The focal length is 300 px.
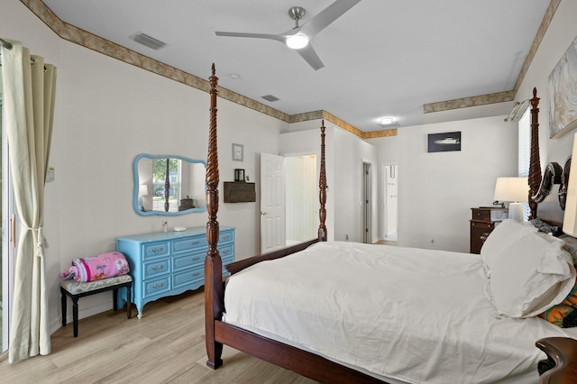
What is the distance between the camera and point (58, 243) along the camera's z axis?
111 inches

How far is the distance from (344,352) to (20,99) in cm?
284

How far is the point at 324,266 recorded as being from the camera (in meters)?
2.24

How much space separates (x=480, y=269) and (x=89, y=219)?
11.8ft

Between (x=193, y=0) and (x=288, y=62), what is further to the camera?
(x=288, y=62)

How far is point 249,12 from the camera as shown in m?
2.70

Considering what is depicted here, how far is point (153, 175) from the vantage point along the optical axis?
3.70 metres

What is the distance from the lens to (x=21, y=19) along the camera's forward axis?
7.66ft

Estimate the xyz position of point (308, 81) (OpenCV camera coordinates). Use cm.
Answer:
(30, -163, 436)

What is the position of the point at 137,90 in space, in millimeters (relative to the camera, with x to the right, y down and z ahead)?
(-1793, -1204, 3508)

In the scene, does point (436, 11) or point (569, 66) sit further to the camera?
point (436, 11)

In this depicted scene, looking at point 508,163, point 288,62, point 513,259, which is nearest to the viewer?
point 513,259

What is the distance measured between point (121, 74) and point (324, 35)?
230cm

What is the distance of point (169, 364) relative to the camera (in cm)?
222

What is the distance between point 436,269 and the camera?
2.17 metres

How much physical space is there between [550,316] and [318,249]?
178cm

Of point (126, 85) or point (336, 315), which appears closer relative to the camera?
point (336, 315)

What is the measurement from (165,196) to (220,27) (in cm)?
213

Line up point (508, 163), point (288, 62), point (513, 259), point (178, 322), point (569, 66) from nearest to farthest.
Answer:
point (513, 259) < point (569, 66) < point (178, 322) < point (288, 62) < point (508, 163)

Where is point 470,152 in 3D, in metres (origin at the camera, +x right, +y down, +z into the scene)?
(2.99, -0.65, 4.87)

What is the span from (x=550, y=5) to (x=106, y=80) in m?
4.34

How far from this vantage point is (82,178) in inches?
119

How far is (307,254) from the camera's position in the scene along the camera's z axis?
8.63 feet
